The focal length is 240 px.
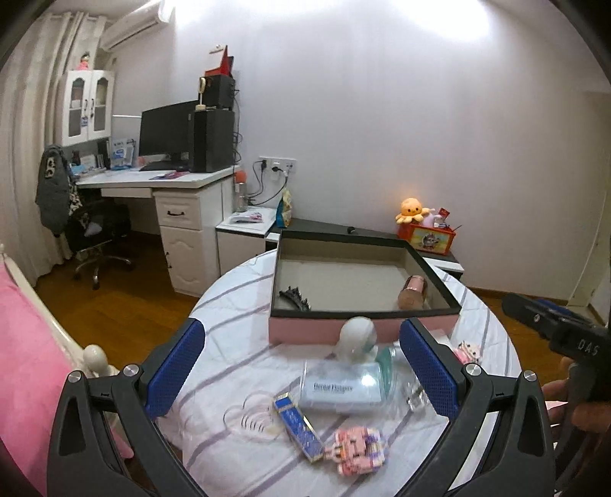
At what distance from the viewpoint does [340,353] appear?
0.255 meters

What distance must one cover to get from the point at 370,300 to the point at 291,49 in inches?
60.47

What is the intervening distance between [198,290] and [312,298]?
116.6cm

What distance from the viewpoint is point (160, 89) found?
1.274 metres

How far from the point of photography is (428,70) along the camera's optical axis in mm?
982

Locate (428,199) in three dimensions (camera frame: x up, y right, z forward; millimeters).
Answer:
(343, 847, 1361)

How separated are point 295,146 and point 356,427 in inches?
57.41

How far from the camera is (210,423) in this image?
0.177 metres

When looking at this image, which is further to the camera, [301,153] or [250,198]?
[250,198]

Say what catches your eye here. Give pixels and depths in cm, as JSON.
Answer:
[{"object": "black hair comb", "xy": [296, 298], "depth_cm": 35.8}, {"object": "white desk", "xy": [160, 184], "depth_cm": 103.7}, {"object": "dental floss box", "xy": [340, 388], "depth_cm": 20.5}, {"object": "rose-gold tin", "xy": [411, 293], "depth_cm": 35.7}]

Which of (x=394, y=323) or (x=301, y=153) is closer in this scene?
(x=394, y=323)

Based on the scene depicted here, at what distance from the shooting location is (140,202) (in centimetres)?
175.7

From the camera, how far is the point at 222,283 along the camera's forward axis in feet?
1.279

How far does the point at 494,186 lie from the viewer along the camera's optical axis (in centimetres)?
119.9

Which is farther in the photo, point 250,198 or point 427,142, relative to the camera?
point 250,198

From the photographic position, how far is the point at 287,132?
134.1cm

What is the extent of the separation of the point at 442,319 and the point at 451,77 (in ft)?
5.223

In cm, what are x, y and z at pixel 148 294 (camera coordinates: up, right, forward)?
(-28.3, -100.1, 131.1)
